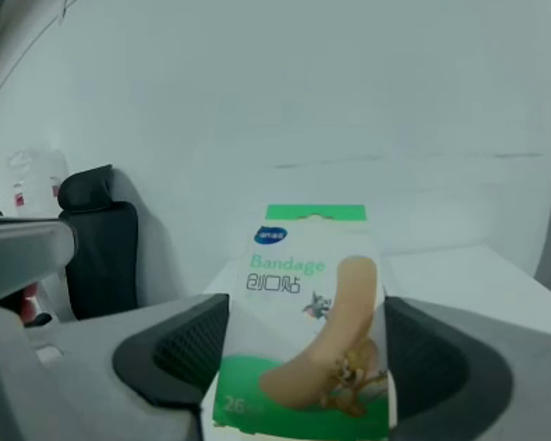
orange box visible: Nope
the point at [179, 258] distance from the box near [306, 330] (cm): 85.8
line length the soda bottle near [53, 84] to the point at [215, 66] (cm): Not in the image
